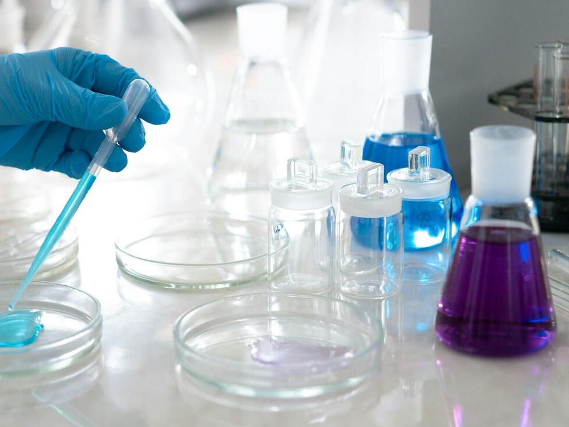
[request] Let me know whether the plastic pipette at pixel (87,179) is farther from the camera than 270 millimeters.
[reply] Yes
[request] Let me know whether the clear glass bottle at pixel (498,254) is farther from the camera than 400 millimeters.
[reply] Yes
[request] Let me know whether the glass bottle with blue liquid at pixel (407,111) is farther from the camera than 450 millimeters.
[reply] Yes
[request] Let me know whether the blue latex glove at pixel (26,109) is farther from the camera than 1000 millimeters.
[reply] No
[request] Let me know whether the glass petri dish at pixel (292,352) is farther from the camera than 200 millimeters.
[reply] Yes
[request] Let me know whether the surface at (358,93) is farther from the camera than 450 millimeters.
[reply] Yes
